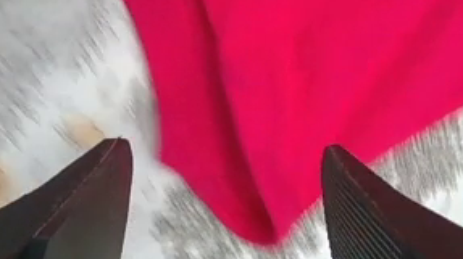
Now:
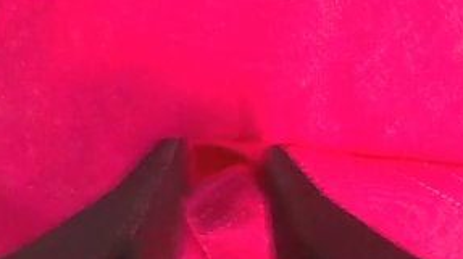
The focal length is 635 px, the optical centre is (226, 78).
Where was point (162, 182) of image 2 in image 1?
on the gripper
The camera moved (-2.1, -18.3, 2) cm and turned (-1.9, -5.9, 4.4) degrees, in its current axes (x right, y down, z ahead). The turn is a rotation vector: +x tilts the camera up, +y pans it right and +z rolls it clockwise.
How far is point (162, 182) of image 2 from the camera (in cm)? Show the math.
Same point in image 1: it moves with the camera, so can't triangulate
Depth by eye ≈ 11.4 cm
